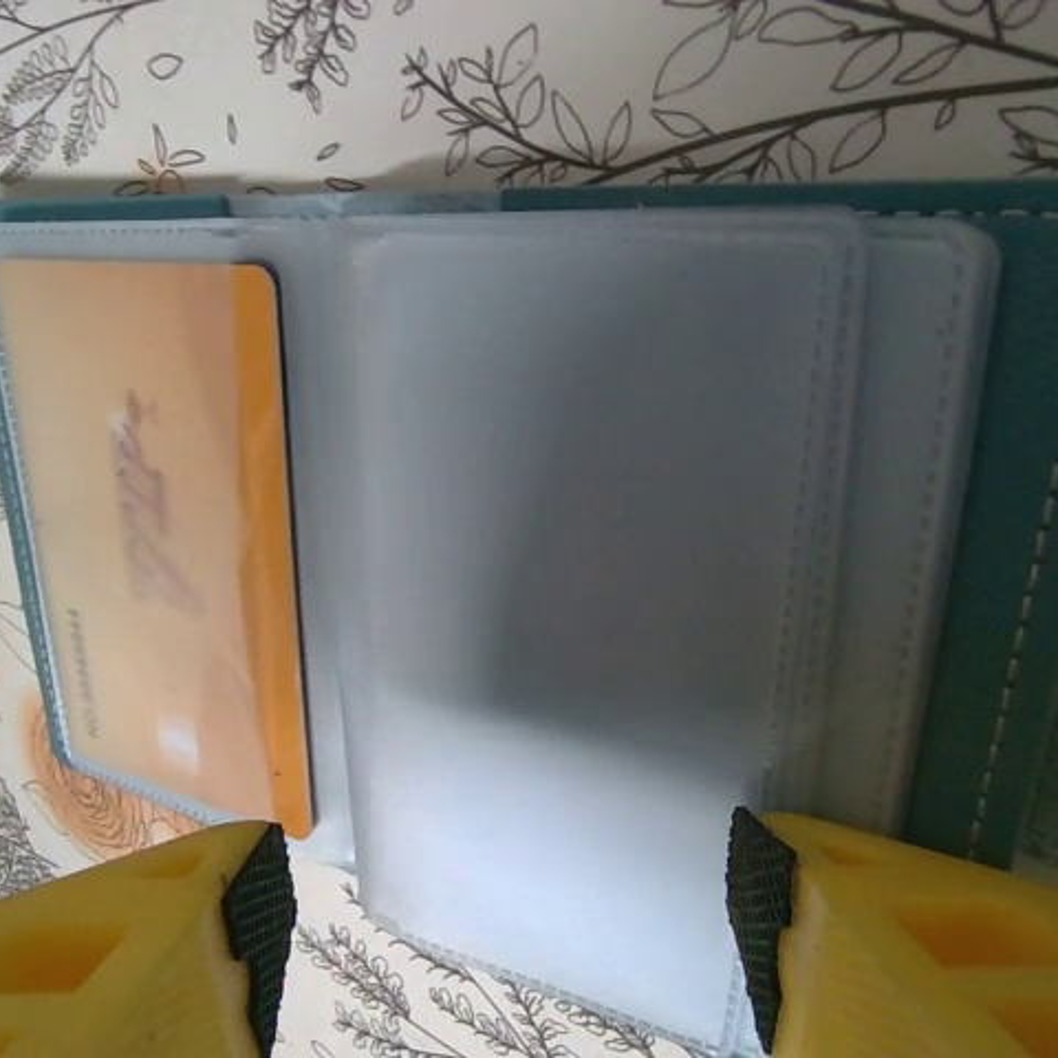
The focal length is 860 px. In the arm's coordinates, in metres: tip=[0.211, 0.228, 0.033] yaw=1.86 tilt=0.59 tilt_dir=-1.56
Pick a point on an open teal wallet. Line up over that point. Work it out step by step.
Open teal wallet: at (1045, 510)
Spot straight below the gripper: (565, 800)
Offset right in the picture: about 0.043 m
Offset up in the picture: about 0.040 m
Picture right, in the arm's axes = (cos(yaw), sin(yaw)) = (cos(1.86), sin(1.86)) = (-0.285, 0.958)
Picture up, in the arm's axes = (-sin(yaw), cos(yaw)) = (-0.958, -0.285)
Move = offset right * picture right + offset up * picture up = 0.043 * (-0.285, 0.958) + 0.040 * (-0.958, -0.285) = (-0.051, 0.030) m
New position = tip + move = (0.211, 0.228) + (-0.051, 0.030) = (0.160, 0.258) m
Length of the move = sqrt((-0.051)^2 + 0.030^2) = 0.059 m
Lined up already (within 0.02 m)? 0.059 >= 0.02, so no
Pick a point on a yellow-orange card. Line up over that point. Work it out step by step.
Yellow-orange card: at (153, 541)
Spot straight below the gripper: (565, 800)
Offset right in the picture: about -0.068 m
Offset up in the picture: about 0.022 m
Picture right, in the arm's axes = (cos(yaw), sin(yaw)) = (cos(1.86), sin(1.86)) = (-0.285, 0.958)
Picture up, in the arm's axes = (-sin(yaw), cos(yaw)) = (-0.958, -0.285)
Move = offset right * picture right + offset up * picture up = -0.068 * (-0.285, 0.958) + 0.022 * (-0.958, -0.285) = (-0.002, -0.071) m
New position = tip + move = (0.211, 0.228) + (-0.002, -0.071) = (0.209, 0.157) m
Length of the move = sqrt((-0.002)^2 + (-0.071)^2) = 0.071 m
Lined up already (within 0.02 m)? 0.071 >= 0.02, so no
